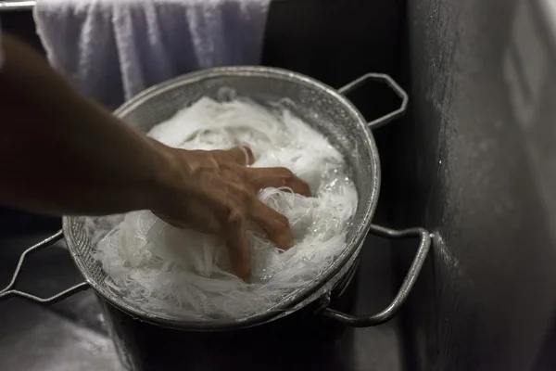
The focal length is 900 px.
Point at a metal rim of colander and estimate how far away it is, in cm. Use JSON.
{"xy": [291, 297], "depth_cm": 92.9}
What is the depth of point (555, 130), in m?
0.709
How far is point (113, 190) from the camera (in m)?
0.802
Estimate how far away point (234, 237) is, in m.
0.995
